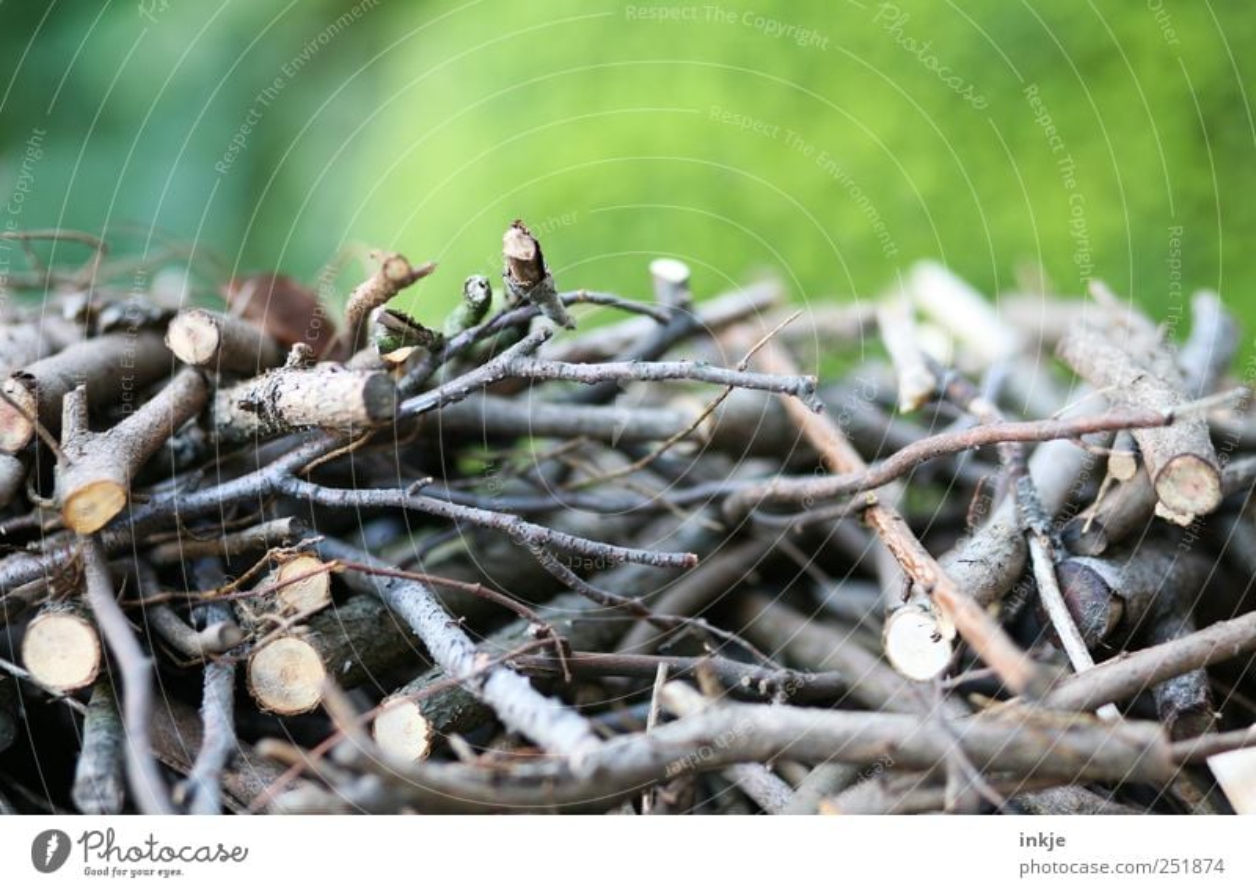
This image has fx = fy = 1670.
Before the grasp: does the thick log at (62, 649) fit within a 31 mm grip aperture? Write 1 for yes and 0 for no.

0

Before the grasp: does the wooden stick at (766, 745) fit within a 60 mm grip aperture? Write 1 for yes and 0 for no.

1

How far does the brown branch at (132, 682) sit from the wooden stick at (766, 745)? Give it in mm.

roughly 309 mm

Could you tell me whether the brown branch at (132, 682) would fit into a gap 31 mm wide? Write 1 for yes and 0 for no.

1

